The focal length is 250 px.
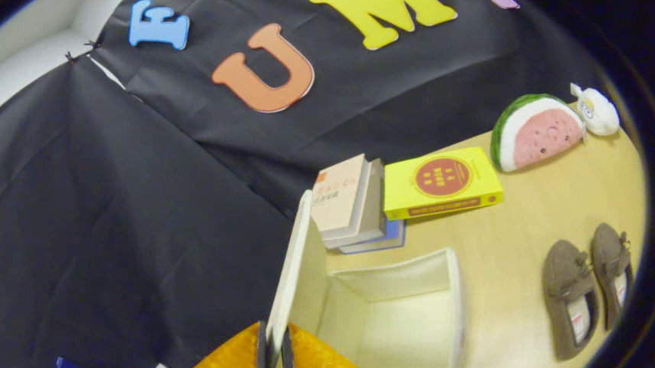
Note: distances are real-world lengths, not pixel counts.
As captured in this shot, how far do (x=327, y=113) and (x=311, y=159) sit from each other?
0.215 metres

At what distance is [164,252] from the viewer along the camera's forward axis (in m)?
0.699

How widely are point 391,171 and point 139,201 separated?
82.1cm

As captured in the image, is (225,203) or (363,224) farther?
(225,203)

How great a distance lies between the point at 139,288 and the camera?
0.583 m

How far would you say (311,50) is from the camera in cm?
65.7

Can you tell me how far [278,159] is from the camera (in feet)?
3.075

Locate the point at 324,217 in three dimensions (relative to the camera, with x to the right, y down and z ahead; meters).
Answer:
(-0.006, 0.092, 0.593)

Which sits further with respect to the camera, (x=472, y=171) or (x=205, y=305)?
(x=205, y=305)

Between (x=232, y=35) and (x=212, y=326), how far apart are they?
48.57 inches

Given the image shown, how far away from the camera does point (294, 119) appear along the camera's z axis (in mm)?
831

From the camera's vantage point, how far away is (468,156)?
0.544 meters

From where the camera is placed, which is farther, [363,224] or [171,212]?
[171,212]

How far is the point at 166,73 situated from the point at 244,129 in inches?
17.08

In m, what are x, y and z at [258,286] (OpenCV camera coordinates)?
(-0.284, 0.494, 0.930)

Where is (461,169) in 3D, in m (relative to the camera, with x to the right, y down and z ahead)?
(0.319, -0.049, 0.523)

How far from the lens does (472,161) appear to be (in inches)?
20.74

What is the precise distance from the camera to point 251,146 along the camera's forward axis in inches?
35.52

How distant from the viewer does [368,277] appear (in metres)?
0.353

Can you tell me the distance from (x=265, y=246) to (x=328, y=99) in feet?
2.366

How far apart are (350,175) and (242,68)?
54.4cm
